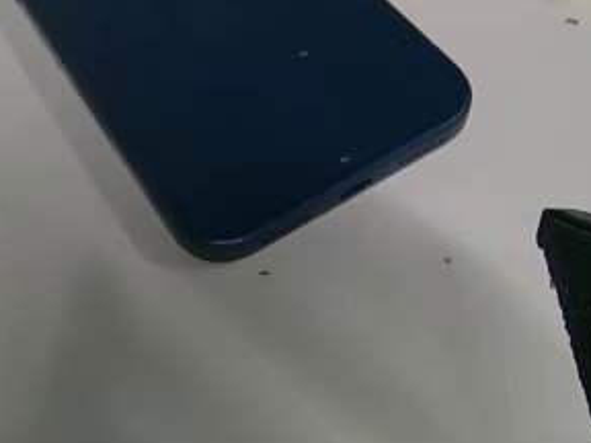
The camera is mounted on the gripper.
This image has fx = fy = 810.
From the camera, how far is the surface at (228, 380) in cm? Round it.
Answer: 16
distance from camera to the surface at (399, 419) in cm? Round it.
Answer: 15
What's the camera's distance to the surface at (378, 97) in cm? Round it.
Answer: 18
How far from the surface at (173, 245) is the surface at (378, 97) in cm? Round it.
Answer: 5
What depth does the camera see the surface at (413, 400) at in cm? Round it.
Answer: 15
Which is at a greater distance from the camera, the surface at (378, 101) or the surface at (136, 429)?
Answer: surface at (378, 101)
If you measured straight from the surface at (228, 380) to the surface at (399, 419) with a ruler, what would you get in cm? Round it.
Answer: 3
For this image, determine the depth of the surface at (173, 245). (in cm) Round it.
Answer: 17
